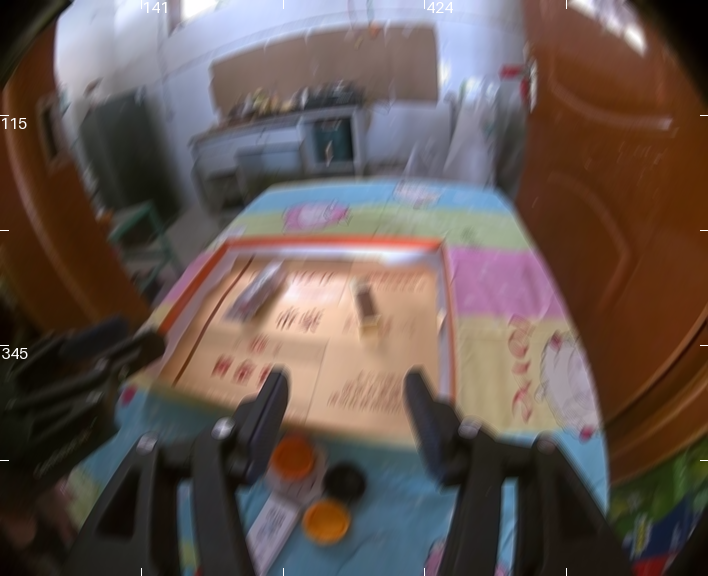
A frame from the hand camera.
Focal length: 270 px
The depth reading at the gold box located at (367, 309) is 25.3 cm.
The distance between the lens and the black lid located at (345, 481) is 15.8 cm.
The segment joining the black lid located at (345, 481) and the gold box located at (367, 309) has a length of 15.1 cm.
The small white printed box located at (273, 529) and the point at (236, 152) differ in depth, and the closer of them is the small white printed box located at (273, 529).
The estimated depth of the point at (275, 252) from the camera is 36.2 cm.
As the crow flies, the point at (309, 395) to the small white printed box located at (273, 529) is 11.7 cm.
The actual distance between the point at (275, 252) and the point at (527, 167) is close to 89.8 cm.
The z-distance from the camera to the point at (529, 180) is 72.1 cm.
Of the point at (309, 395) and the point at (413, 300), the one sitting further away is the point at (413, 300).
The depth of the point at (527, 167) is 71.5 cm.
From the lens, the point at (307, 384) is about 22.6 cm away.
